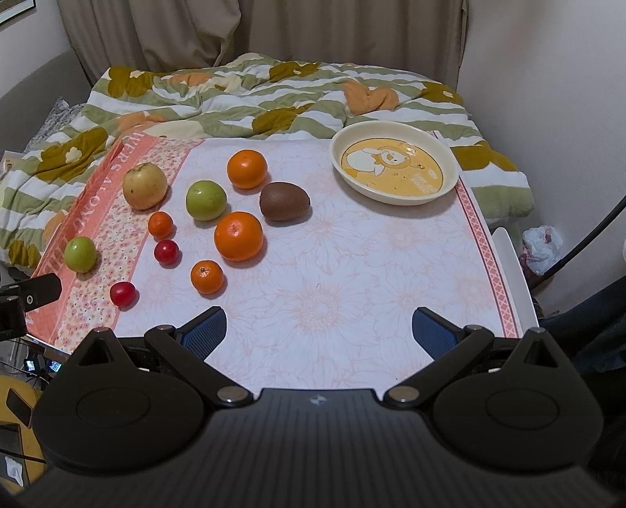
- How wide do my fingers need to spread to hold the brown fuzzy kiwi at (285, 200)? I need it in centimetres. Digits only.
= 6.4
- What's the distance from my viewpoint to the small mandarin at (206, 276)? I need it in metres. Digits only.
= 0.295
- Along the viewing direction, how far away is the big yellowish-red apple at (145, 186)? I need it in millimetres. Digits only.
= 362
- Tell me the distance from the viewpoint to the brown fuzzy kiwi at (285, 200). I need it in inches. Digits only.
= 14.0
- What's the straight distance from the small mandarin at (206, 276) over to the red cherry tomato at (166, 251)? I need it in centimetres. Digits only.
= 7.3
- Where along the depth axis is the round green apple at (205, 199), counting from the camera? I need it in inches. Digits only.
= 13.7
